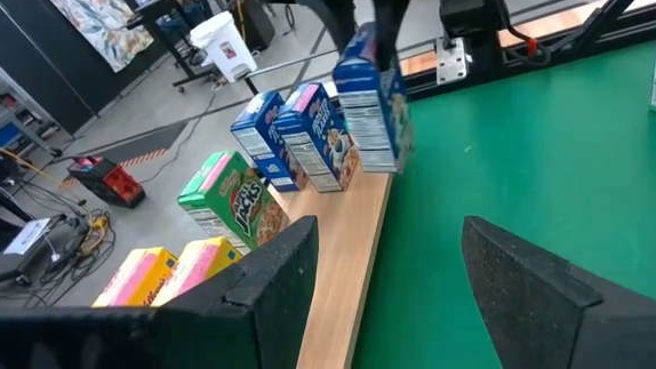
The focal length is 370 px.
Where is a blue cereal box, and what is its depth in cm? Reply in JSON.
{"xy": [254, 130], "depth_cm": 45.0}
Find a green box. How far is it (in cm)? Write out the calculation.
Position in the image: (231, 205)
Endpoints: (207, 232), (258, 180)
Apparent size = sqrt((258 - 207)**2 + (232 - 180)**2) = 73 px
True size ~ 7.9 cm
Depth = focal length * true size / apparent size = 370 * 7.9 / 73 = 40.0 cm
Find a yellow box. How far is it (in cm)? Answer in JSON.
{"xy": [132, 289], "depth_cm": 29.4}
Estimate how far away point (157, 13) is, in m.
3.53
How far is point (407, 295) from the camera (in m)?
0.38
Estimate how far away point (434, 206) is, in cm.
45.8
